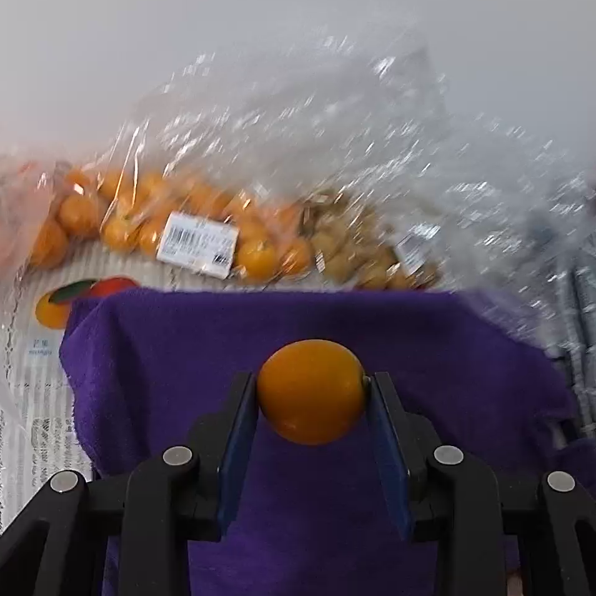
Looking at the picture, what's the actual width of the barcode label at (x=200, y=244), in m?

Probably around 0.040 m.

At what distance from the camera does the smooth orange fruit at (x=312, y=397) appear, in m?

The depth is 0.113 m.

